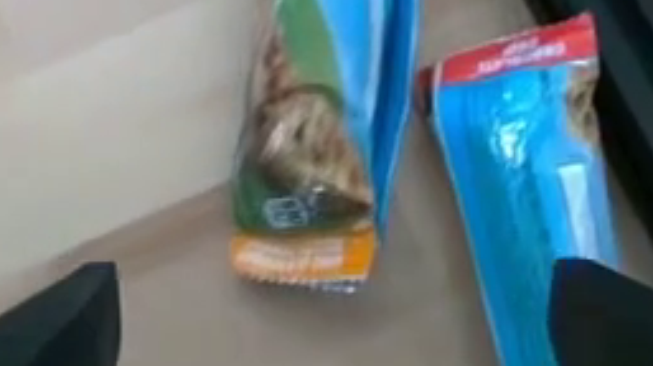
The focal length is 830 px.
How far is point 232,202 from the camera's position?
0.19 meters

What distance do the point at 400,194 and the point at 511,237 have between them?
32 mm

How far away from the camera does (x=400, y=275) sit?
0.614ft

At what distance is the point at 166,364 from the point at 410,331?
0.05 meters

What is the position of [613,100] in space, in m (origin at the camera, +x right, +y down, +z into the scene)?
(0.060, -0.018, 0.178)

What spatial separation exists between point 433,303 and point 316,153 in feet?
0.15

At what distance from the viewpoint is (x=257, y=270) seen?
17.8 cm

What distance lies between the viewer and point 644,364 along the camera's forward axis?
8.9 cm

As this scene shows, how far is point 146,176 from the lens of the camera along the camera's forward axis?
0.19 meters

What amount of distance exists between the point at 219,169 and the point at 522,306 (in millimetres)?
73

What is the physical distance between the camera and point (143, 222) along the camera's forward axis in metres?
0.19

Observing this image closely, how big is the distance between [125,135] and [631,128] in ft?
0.37

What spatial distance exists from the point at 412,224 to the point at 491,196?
2.4 centimetres

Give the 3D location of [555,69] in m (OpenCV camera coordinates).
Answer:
(0.046, -0.023, 0.171)

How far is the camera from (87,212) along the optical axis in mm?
188

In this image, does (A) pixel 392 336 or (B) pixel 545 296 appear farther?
(A) pixel 392 336

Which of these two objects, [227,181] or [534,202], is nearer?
[534,202]

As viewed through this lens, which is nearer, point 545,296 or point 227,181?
point 545,296

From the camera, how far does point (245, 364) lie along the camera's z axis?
0.601ft

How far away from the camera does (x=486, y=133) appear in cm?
17.2

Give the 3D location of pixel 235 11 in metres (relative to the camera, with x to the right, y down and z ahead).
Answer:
(-0.022, -0.041, 0.197)
